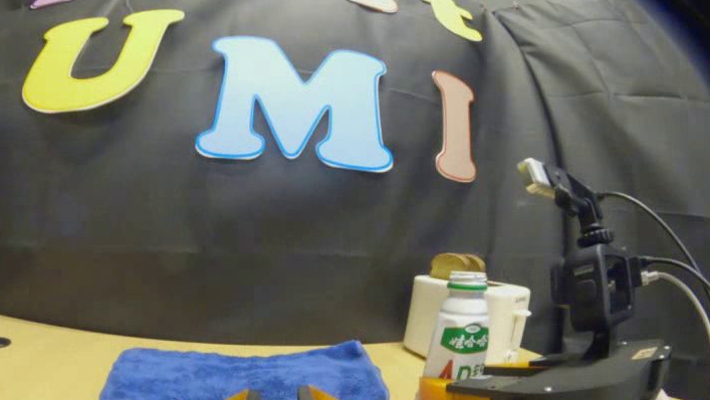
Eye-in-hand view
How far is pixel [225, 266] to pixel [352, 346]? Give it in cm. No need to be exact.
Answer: 27
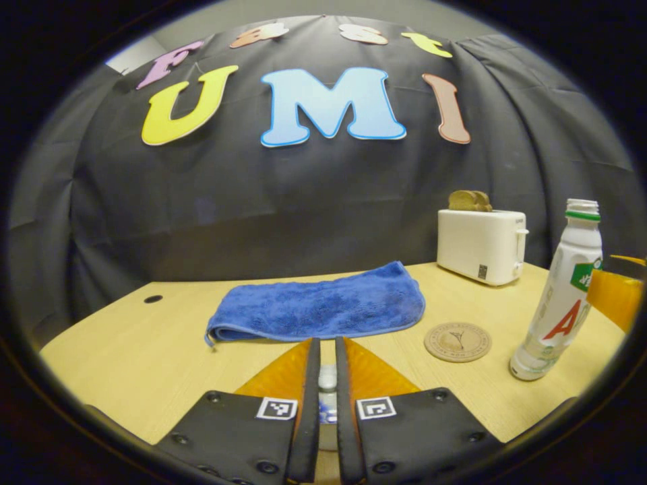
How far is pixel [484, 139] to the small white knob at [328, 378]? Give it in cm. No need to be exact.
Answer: 81
